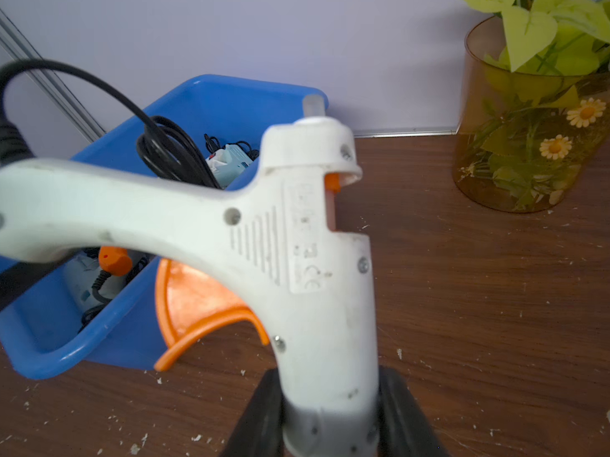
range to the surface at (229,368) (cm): 32.0
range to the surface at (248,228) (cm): 7.4
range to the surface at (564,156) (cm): 27.2
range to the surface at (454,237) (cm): 34.2
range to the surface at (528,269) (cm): 29.5
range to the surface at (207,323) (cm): 9.2
